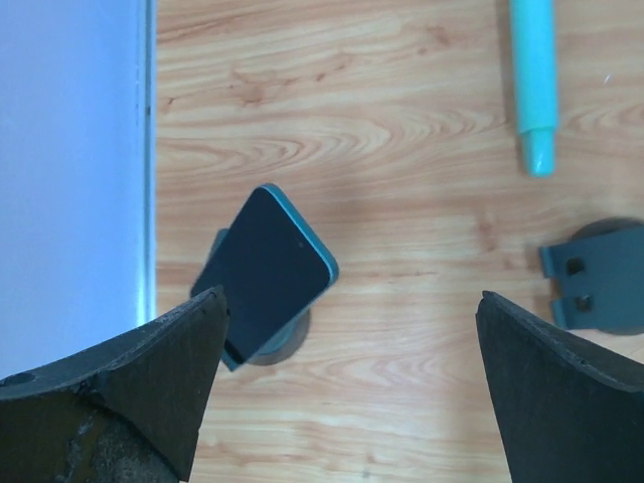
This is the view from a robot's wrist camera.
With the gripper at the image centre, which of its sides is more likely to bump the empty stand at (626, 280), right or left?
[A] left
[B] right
B
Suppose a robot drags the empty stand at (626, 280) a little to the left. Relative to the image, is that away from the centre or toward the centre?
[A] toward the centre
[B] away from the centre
A
